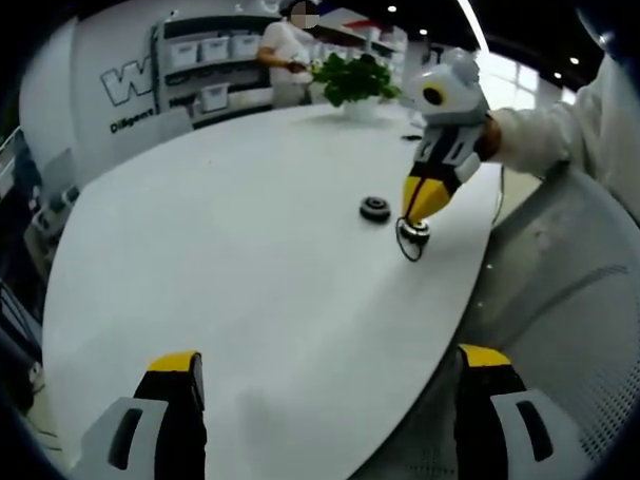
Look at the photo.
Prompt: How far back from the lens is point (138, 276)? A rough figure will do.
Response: Approx. 21 centimetres

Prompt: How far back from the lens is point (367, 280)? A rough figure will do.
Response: Approx. 22 centimetres

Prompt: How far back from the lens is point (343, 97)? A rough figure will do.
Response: Approx. 76 centimetres

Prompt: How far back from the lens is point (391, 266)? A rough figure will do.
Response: Approx. 24 centimetres

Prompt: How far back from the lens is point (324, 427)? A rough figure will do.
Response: Approx. 12 centimetres

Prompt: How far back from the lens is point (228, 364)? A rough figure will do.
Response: Approx. 15 centimetres

